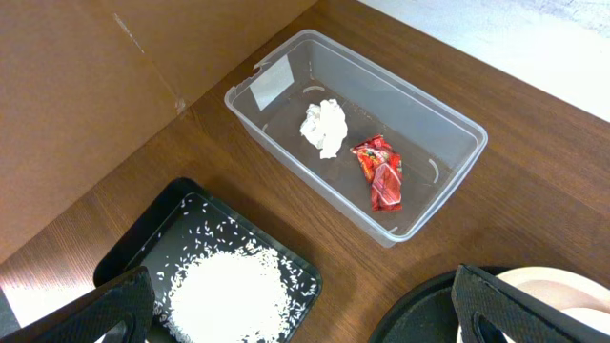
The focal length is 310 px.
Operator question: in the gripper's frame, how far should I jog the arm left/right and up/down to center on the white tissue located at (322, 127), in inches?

It's 0.9 inches right and 3.0 inches down.

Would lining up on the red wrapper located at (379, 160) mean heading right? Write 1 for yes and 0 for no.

1

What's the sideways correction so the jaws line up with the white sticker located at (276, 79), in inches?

Should be 2.0 inches left.

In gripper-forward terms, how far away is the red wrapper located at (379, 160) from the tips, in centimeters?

Around 34.0 centimeters forward.

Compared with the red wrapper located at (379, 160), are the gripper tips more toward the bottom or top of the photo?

The gripper tips are closer to the bottom edge than the red wrapper located at (379, 160).

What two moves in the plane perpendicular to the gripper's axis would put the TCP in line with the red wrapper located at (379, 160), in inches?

The gripper should go 4.1 inches right and 4.3 inches down.

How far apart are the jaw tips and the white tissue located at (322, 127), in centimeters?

The gap is 39.7 centimeters.

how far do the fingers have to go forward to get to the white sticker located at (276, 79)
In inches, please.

About 17.5 inches along the axis.

